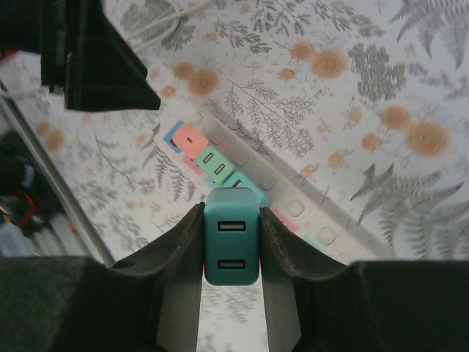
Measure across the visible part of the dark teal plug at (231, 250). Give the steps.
Real span ≈ 4.7 cm
Opposite edges: (231, 187), (231, 285)
Apparent span = 285 - 187 = 98 px
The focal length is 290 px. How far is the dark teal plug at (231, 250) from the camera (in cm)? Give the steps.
Distance from the camera = focal length * real span / apparent span = 290 * 4.7 / 98 = 13.9 cm
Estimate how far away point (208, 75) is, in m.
0.416
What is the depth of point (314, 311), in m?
0.052
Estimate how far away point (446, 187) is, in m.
0.296
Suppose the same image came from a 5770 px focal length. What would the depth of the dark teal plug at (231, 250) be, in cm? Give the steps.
Distance from the camera = focal length * real span / apparent span = 5770 * 4.7 / 98 = 276.7 cm
